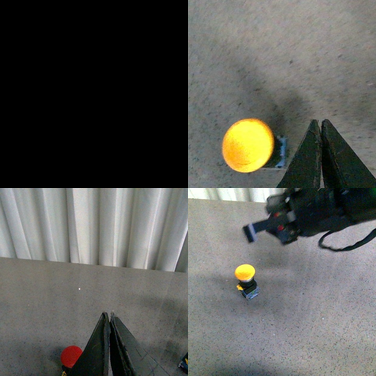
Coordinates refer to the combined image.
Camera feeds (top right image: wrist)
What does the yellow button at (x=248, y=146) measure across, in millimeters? 37 millimeters
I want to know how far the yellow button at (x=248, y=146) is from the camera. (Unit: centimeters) 16.7 centimeters
